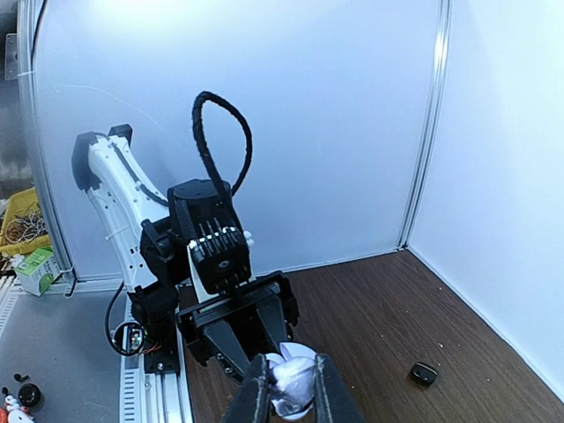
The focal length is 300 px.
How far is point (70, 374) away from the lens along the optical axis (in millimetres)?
411

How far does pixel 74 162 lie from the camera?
412mm

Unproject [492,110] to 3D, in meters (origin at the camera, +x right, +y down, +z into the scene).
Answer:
(0.514, -0.247, 0.595)

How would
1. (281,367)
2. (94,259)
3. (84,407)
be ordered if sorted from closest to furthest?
(281,367), (84,407), (94,259)

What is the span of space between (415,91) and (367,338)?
0.66 metres

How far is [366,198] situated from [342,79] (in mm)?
347

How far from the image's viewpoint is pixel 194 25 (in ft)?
1.65

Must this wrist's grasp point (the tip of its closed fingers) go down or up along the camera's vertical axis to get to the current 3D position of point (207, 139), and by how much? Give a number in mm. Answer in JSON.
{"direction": "up", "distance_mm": 206}

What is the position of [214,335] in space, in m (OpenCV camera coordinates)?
(-0.053, 0.092, 0.202)

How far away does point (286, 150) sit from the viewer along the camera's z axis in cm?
69.7

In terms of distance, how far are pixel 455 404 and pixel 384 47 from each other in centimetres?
82.2

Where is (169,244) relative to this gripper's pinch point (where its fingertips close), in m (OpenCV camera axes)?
(-0.135, -0.015, 0.232)

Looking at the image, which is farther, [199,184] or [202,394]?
[202,394]

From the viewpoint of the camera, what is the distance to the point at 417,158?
84.6 cm

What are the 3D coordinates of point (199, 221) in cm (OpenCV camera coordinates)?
(-7.8, 1.1, 26.2)

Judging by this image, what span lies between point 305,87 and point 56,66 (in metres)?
0.55

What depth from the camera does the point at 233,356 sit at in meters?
0.19

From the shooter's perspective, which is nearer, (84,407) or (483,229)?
(84,407)

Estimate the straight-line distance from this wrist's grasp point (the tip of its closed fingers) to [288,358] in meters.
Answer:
0.09

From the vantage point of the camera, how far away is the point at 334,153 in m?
0.75

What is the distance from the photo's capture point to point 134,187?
0.36 metres

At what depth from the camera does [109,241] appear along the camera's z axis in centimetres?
64.0

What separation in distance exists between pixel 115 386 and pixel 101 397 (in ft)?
0.12

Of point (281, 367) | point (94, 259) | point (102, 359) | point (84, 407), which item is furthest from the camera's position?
point (94, 259)

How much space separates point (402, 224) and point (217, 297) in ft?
2.71

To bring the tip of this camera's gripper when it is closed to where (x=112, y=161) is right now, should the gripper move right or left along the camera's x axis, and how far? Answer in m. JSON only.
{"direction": "left", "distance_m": 0.248}

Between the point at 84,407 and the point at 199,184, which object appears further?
the point at 84,407
